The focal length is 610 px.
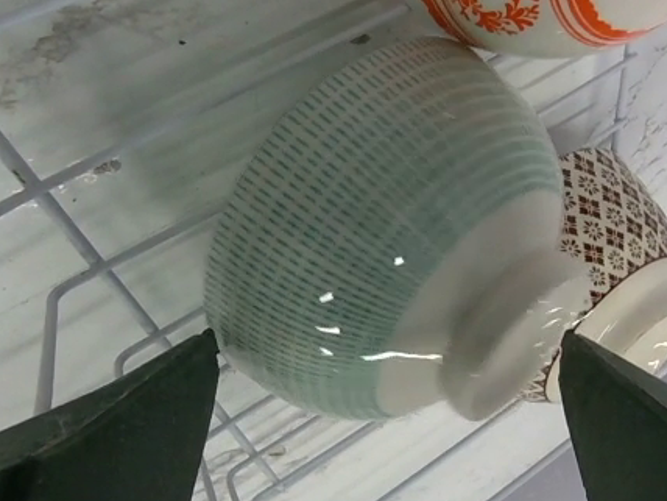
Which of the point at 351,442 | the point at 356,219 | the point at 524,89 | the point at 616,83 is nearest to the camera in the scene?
the point at 356,219

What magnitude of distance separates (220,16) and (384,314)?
0.085 metres

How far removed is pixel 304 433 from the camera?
308 millimetres

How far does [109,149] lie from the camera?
162 millimetres

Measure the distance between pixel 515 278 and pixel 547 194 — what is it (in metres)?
0.024

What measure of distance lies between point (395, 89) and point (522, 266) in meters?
0.049

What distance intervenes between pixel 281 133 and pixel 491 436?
0.390 metres

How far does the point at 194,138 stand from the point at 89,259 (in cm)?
4.7

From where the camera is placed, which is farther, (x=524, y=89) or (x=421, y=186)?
(x=524, y=89)

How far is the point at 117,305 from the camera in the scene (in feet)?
0.645

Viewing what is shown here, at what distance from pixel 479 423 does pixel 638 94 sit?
0.841ft

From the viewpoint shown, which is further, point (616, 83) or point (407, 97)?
point (616, 83)

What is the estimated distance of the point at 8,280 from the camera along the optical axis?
6.80 inches

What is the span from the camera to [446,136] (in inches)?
5.16

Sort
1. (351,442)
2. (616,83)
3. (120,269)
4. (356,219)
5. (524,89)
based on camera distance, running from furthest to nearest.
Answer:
(351,442) > (616,83) > (524,89) > (120,269) > (356,219)

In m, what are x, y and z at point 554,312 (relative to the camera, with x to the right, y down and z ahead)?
(0.051, 0.014, 0.137)

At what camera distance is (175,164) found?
17.5 cm

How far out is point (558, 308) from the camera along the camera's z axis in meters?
0.137

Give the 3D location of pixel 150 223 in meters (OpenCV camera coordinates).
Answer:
(-0.053, -0.008, 0.183)

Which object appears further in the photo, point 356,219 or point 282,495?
point 282,495

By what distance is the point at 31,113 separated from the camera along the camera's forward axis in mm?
148

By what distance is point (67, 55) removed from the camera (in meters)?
0.144

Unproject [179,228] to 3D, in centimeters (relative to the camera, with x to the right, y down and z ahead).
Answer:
(-4.6, -0.7, 19.0)
